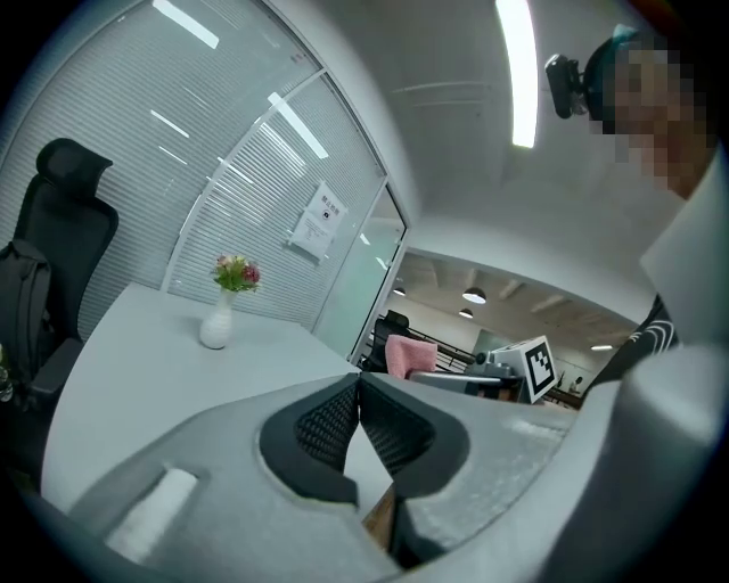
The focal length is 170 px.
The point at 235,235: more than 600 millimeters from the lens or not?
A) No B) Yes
B)
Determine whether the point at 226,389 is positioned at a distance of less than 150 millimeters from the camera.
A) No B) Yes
A)
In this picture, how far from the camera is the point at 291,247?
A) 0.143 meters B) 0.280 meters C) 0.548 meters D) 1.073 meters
D)
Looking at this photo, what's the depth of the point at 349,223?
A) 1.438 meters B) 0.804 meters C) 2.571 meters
A)
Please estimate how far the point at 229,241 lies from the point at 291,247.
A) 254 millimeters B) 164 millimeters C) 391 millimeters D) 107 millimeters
C)
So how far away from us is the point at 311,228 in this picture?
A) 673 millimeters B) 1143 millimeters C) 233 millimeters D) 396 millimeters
B)
